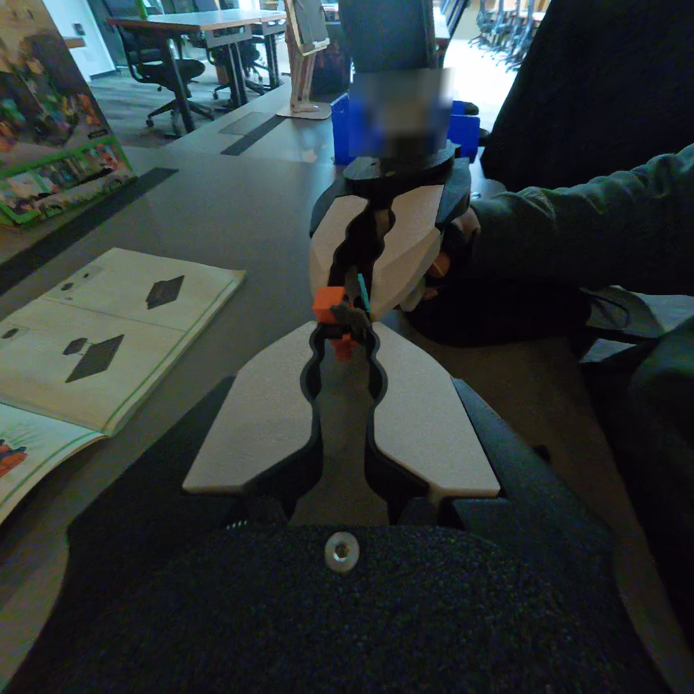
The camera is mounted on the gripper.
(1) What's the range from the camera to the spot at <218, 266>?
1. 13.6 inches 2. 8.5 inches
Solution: 1
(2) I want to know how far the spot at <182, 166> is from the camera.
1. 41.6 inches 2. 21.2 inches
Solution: 2
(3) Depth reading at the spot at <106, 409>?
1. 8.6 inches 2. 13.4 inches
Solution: 1
